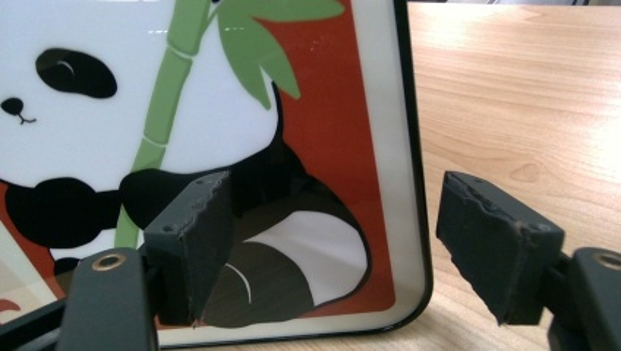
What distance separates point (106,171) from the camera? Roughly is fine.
about 0.10 m
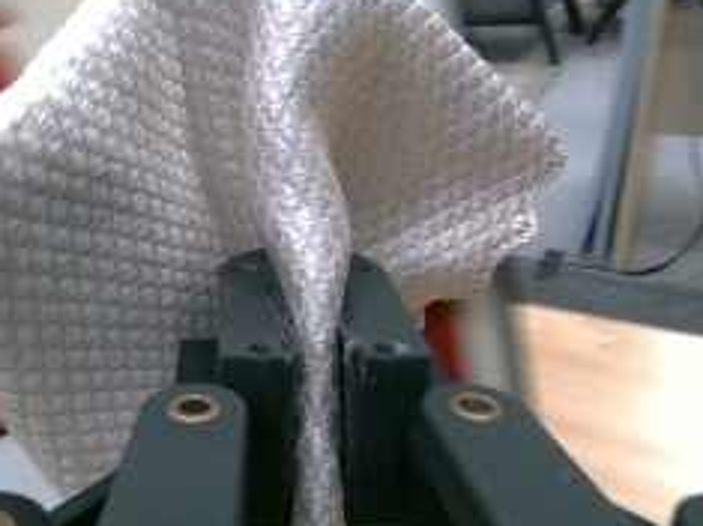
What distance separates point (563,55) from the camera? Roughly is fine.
about 2.95 m
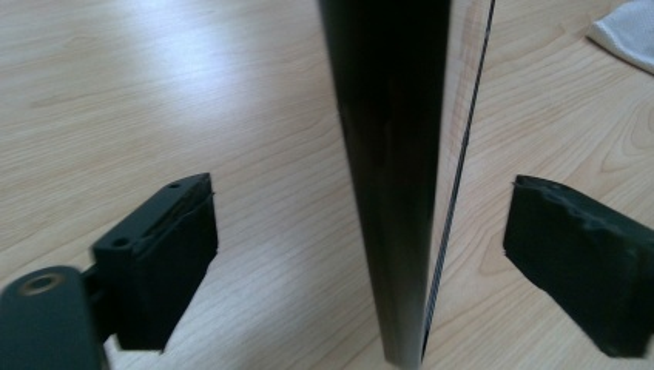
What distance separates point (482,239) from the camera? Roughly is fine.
about 0.18 m
